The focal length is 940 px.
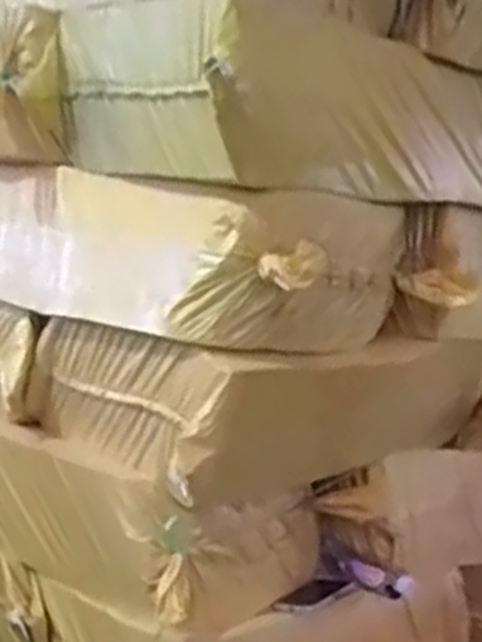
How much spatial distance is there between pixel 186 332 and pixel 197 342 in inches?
0.95

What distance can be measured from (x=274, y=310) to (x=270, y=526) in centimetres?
40.5

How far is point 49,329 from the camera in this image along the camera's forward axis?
1537 millimetres

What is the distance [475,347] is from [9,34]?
95.6 centimetres

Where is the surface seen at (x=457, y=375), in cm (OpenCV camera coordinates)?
(39.4, 9.9, 171.5)

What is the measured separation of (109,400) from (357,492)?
0.489 metres

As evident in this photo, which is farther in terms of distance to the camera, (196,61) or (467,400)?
(467,400)

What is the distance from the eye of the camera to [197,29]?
1248 mm

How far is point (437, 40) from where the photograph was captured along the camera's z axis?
1.462m

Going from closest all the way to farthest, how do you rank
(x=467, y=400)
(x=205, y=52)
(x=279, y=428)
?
(x=205, y=52) → (x=279, y=428) → (x=467, y=400)

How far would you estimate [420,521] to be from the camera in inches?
68.39

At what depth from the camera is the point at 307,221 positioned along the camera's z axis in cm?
138.9

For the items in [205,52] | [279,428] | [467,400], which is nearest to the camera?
[205,52]

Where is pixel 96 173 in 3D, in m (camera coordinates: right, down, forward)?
(-0.224, -0.229, 1.481)

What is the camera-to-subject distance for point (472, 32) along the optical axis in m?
1.505

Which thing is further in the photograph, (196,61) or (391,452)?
(391,452)

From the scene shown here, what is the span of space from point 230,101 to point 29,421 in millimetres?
700

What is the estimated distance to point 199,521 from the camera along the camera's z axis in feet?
4.642

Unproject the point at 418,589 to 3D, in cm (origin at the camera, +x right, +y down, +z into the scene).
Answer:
(30.7, 46.6, 161.3)

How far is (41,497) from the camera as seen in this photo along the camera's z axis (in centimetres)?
159.9

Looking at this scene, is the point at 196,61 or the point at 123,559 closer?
the point at 196,61

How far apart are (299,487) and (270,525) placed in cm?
8.0

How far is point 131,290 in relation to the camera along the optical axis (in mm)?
1440
